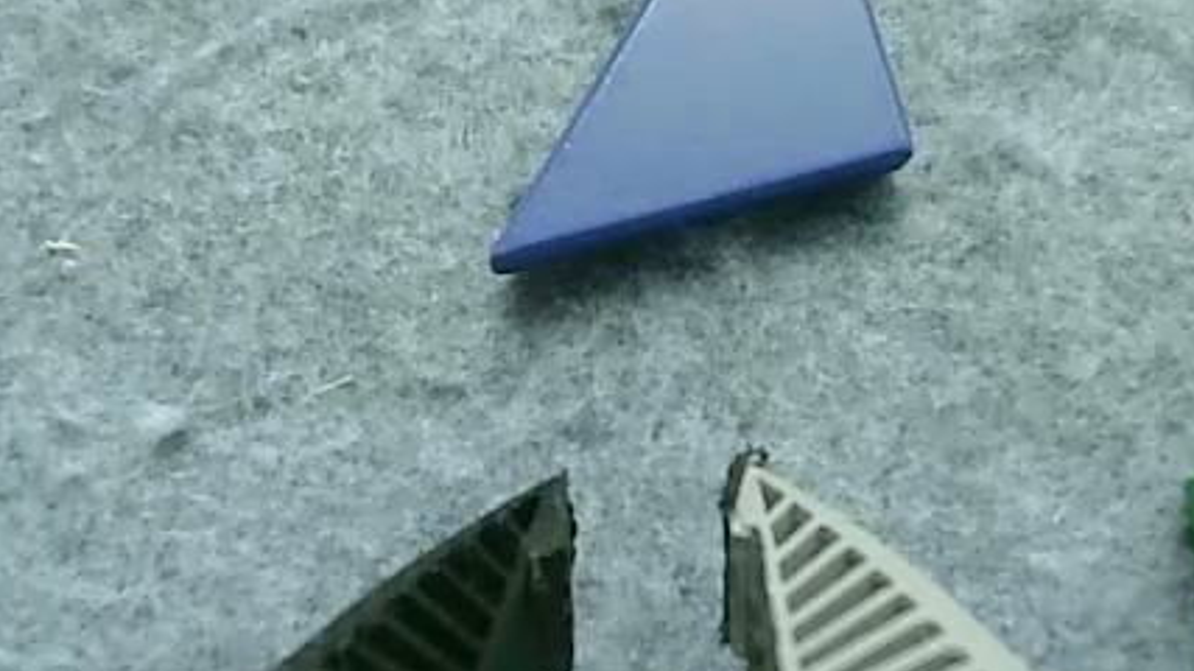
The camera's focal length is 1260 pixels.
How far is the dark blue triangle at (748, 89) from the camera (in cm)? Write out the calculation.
True span: about 3.2 cm
Edges: (635, 19), (885, 173)
Span in the image = sqrt((885 - 635)^2 + (173 - 19)^2) = 294 px
Depth = focal length * true span / span in the image = 1260 * 3.2 / 294 = 13.7 cm
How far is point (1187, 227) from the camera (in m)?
0.140
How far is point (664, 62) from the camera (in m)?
0.137
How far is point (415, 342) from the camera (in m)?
0.143
